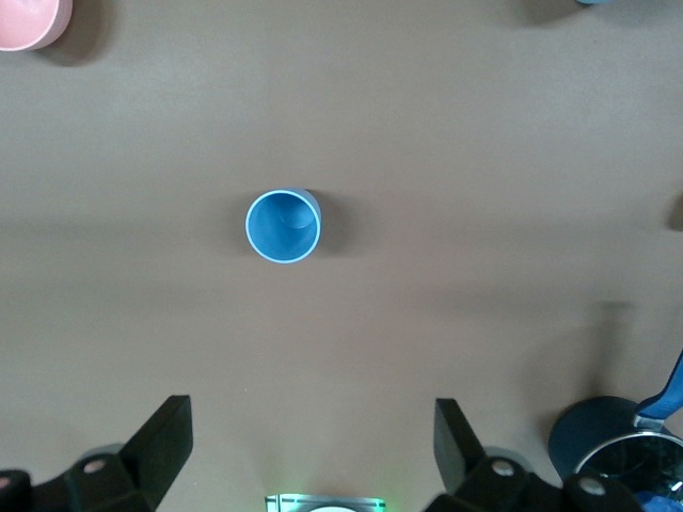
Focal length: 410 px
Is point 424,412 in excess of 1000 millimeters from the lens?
No.
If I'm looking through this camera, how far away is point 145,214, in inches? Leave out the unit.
21.3
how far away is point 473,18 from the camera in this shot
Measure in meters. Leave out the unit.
0.461
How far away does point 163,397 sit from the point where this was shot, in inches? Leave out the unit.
24.7
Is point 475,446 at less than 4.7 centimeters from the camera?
No.
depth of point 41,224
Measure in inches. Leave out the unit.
21.6
